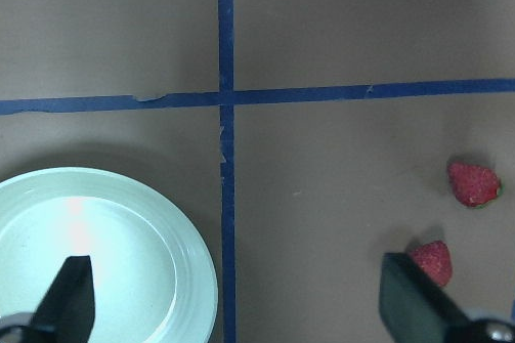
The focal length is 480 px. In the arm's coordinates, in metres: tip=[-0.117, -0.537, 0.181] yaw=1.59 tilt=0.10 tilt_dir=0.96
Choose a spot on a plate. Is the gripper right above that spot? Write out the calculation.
Plate: at (3, 250)
Spot straight below the gripper: (203, 139)
Offset right in the picture: about -0.144 m
Offset up in the picture: about -0.074 m
Picture right, in the arm's axes = (cos(yaw), sin(yaw)) = (cos(1.59), sin(1.59)) = (-0.019, 1.000)
Picture up, in the arm's axes = (-sin(yaw), cos(yaw)) = (-1.000, -0.019)
Move = offset right * picture right + offset up * picture up = -0.144 * (-0.019, 1.000) + (-0.074) * (-1.000, -0.019) = (0.077, -0.143) m
New position = tip + move = (-0.117, -0.537) + (0.077, -0.143) = (-0.040, -0.680) m
Distance to move = sqrt(0.077^2 + (-0.143)^2) = 0.162 m
Lined up (within 0.02 m)? 0.162 >= 0.02, so no
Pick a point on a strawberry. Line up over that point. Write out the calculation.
Strawberry: at (476, 183)
Spot straight below the gripper: (203, 139)
Offset right in the picture: about 0.187 m
Offset up in the picture: about -0.033 m
Picture right, in the arm's axes = (cos(yaw), sin(yaw)) = (cos(1.59), sin(1.59)) = (-0.019, 1.000)
Picture up, in the arm's axes = (-sin(yaw), cos(yaw)) = (-1.000, -0.019)
Move = offset right * picture right + offset up * picture up = 0.187 * (-0.019, 1.000) + (-0.033) * (-1.000, -0.019) = (0.029, 0.188) m
New position = tip + move = (-0.117, -0.537) + (0.029, 0.188) = (-0.088, -0.349) m
Distance to move = sqrt(0.029^2 + 0.188^2) = 0.190 m
Already lined up (within 0.02 m)? 0.190 >= 0.02, so no
